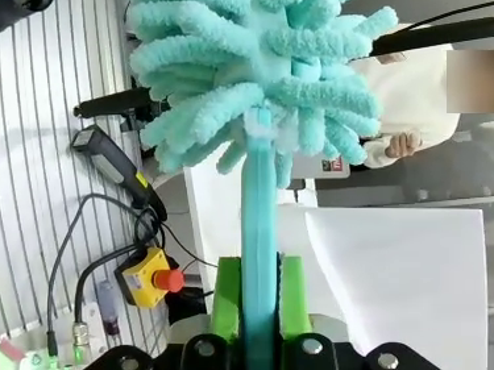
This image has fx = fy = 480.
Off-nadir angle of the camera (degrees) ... 61
